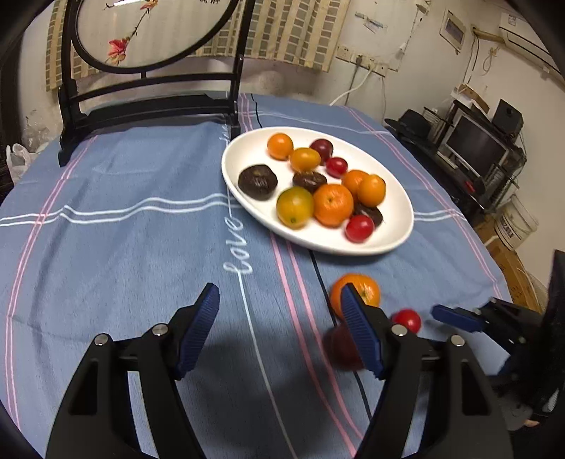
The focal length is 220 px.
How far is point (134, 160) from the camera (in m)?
0.25
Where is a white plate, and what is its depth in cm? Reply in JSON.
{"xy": [248, 150], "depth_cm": 28.2}
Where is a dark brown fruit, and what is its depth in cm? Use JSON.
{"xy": [360, 209], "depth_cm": 22.9}
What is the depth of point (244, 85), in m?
0.87
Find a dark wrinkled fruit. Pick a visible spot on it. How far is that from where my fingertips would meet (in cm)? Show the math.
Where the fingertips would meet: pixel (278, 288), depth ≈ 13.1 cm
Dark wrinkled fruit: pixel (257, 180), depth ≈ 22.2 cm
Ahead = object depth - fingertip depth = 22.2 - 13.1 = 9.1 cm
Right of the fingertips ≈ -2.2 cm
Down from the fingertips ≈ -8.8 cm
Total distance = sqrt(ahead^2 + right^2 + down^2) = sqrt(9.1^2 + (-2.2)^2 + (-8.8)^2) = 12.8 cm
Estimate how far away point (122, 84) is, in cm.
23.6
